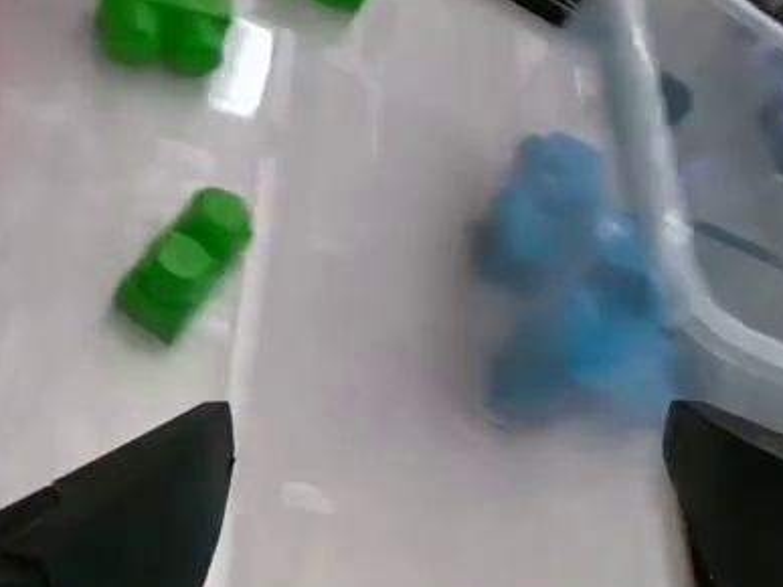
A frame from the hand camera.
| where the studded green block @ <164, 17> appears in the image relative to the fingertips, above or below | Above. |
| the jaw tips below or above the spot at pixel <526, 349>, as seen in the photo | Below. |
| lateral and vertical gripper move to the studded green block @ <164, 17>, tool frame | 12 cm to the left / 9 cm up. |
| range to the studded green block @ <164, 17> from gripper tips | 30 cm. |
